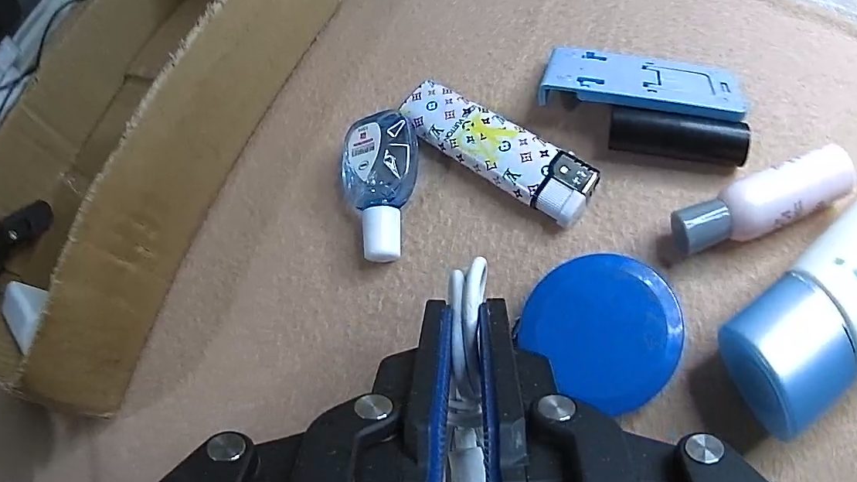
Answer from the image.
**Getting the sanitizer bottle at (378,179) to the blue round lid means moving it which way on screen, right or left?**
Right.

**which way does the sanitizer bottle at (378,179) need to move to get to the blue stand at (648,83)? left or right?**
Right.

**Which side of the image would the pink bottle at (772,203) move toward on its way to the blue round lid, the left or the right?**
Left.

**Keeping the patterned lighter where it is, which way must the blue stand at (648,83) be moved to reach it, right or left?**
Left.

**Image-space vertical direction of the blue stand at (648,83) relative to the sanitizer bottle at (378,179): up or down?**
Up.

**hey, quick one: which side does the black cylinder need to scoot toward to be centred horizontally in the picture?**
Left.

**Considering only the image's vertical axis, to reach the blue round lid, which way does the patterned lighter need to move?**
Down.

